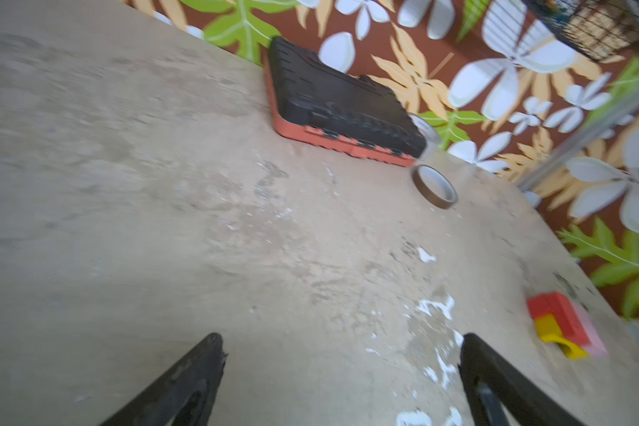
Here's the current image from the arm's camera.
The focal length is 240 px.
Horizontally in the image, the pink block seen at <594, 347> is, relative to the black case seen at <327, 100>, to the right.
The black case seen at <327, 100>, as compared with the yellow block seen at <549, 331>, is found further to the left in the image.
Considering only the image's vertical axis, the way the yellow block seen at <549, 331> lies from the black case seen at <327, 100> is down.
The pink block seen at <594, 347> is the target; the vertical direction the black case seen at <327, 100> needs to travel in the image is down.
